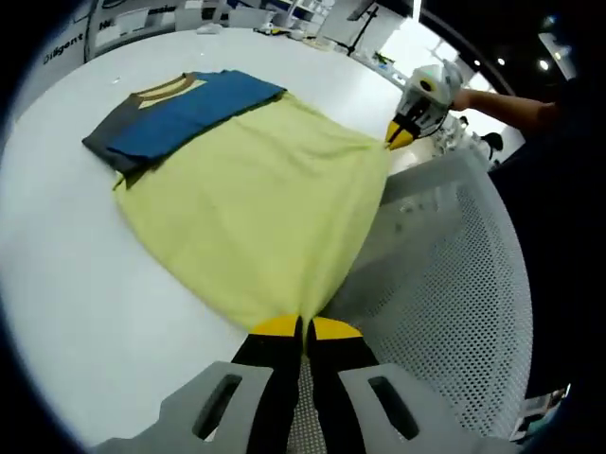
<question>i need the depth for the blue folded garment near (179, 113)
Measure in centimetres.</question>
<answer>It's about 20.5 centimetres away.</answer>
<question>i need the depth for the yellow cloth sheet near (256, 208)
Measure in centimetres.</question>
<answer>It's about 19.1 centimetres away.</answer>
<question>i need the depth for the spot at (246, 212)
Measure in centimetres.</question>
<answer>It's about 18.5 centimetres away.</answer>
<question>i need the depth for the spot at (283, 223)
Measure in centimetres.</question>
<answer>It's about 19.3 centimetres away.</answer>
